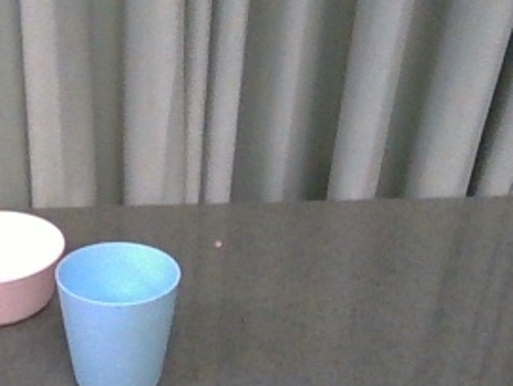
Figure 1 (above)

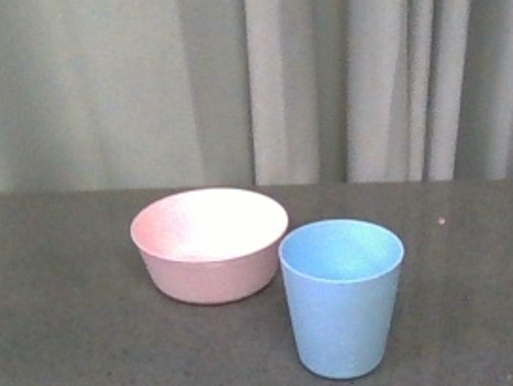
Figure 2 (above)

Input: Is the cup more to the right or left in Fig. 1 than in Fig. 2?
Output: Left.
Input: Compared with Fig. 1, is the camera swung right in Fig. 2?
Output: No.
